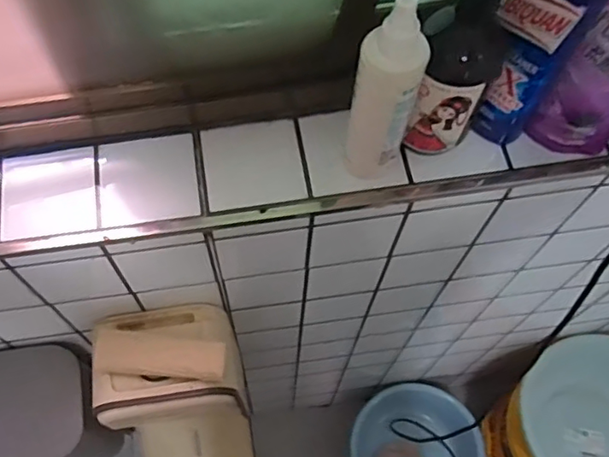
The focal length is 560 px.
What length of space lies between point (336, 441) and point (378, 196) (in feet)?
2.947

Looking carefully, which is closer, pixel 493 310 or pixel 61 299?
pixel 61 299

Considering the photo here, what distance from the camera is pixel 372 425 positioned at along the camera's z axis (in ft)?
4.040

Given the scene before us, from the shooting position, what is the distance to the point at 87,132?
0.570 metres

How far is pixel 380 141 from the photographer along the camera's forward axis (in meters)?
0.509

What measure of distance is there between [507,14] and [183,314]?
45.8 cm

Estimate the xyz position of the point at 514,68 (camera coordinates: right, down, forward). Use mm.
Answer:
(173, -130, 509)

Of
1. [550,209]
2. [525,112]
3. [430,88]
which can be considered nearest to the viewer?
[430,88]

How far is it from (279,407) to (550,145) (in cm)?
94.6

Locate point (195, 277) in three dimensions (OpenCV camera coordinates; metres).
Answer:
(-0.137, 0.062, 0.674)

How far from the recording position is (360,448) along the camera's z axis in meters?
1.219

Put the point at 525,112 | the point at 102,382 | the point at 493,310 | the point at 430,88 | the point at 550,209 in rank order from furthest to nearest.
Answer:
the point at 493,310
the point at 550,209
the point at 102,382
the point at 525,112
the point at 430,88

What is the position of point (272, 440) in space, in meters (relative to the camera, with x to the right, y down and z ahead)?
(-0.080, 0.521, 1.306)

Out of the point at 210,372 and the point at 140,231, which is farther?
the point at 210,372

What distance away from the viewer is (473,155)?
0.583 metres

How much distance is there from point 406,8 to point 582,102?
0.213 metres

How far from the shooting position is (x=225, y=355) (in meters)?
0.619

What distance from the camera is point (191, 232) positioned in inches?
21.41

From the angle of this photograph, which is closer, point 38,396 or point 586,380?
point 38,396

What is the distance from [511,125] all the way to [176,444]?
648 millimetres

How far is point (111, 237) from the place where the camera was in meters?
0.524

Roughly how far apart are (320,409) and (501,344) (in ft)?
1.523

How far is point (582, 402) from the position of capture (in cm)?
108.3
